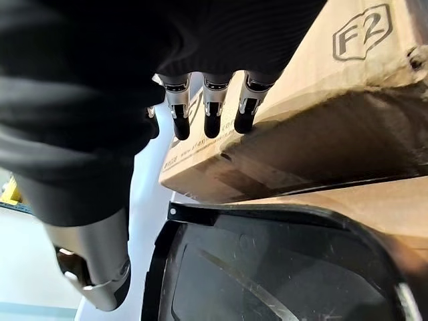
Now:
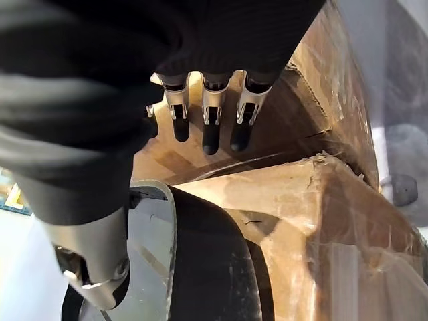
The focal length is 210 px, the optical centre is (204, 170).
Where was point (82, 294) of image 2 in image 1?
on the gripper
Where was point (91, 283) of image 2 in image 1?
on the gripper
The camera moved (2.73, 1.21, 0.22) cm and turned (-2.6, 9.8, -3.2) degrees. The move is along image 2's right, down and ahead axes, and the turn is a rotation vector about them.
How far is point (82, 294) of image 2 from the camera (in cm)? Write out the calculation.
Match in image 1: it moves with the camera, so can't triangulate
Depth by eye ≈ 8.0 cm
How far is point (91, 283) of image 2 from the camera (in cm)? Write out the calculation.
Match in image 1: it moves with the camera, so can't triangulate
Depth by eye ≈ 7.7 cm
